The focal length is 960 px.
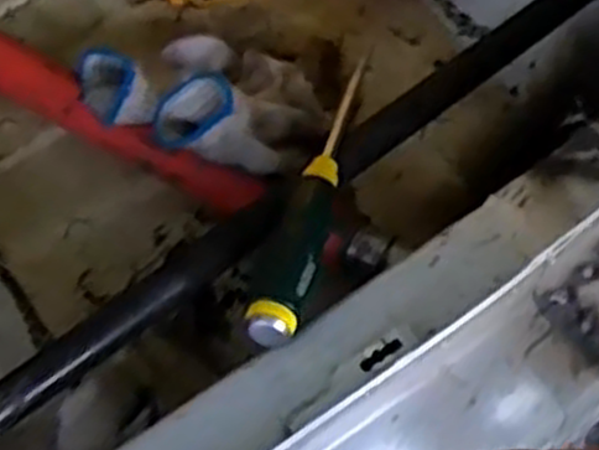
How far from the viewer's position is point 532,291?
1.680 feet

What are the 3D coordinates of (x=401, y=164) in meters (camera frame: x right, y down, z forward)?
(0.072, -0.043, 0.677)

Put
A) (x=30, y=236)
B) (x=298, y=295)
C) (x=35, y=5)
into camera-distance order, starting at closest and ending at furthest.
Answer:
(x=298, y=295), (x=30, y=236), (x=35, y=5)

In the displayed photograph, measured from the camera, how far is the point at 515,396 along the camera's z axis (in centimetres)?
50.0

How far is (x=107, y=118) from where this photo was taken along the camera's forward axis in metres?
0.641

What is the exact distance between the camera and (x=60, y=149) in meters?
0.709

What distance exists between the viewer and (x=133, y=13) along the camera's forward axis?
0.762m

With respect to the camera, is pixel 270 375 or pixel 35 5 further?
pixel 35 5

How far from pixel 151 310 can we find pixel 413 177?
0.735ft

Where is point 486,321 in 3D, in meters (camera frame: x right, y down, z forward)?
(0.099, 0.051, 0.510)

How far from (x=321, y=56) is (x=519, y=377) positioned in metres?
0.295

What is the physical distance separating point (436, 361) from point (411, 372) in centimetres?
1.5

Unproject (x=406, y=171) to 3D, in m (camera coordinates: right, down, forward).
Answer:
(0.075, -0.038, 0.677)

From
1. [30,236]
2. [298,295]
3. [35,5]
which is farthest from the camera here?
[35,5]

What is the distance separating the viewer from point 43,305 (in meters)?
0.674

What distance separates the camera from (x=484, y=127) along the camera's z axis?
67.4 cm

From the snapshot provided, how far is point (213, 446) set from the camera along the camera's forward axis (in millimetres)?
479

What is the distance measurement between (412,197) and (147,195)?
0.617 ft

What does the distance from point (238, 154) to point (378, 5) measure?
201mm

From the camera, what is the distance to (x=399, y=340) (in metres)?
0.486

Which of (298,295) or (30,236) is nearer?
(298,295)

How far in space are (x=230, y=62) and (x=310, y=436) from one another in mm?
316
